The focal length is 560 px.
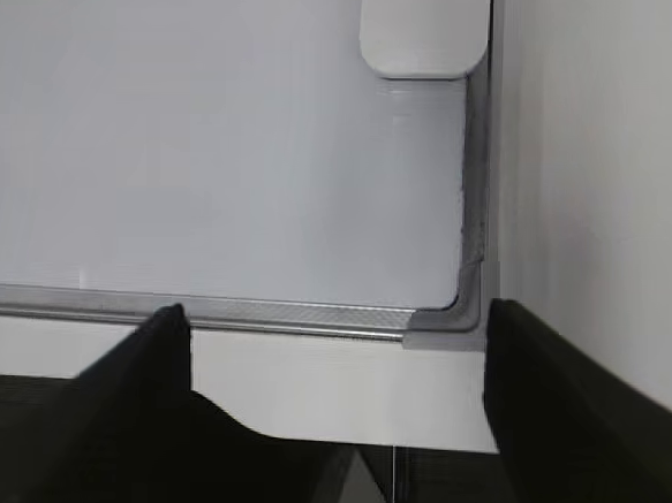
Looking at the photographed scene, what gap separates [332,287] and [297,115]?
10.0cm

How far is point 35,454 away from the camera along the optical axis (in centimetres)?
7.2

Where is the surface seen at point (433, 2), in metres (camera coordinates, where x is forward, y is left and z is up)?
(0.292, -0.051, 0.131)

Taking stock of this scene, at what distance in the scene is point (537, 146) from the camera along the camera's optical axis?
30.5 centimetres

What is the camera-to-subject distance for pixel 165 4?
0.333 metres

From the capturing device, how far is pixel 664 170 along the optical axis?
295 mm

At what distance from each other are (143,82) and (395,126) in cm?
15.3

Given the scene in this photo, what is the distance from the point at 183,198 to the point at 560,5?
237 mm

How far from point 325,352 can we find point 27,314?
0.596 feet

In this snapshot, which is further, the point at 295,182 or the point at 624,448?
the point at 295,182

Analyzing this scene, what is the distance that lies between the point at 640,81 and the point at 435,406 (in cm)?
20.6

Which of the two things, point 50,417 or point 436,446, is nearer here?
point 50,417

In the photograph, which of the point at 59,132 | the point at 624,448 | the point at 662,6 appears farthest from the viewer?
the point at 59,132

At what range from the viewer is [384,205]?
1.031 ft

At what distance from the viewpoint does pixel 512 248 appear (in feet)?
1.005

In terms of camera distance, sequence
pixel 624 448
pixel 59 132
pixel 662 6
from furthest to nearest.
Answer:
pixel 59 132
pixel 662 6
pixel 624 448

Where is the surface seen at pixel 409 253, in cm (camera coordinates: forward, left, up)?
(31.2, -4.1, -0.1)

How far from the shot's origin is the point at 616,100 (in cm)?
29.9

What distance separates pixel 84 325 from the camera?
0.343 metres

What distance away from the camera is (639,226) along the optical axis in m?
0.297

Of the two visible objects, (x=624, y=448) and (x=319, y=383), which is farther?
(x=319, y=383)

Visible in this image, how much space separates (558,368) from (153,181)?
0.290 meters

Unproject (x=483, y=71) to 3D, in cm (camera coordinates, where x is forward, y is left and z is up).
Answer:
(30.2, -8.0, 9.7)
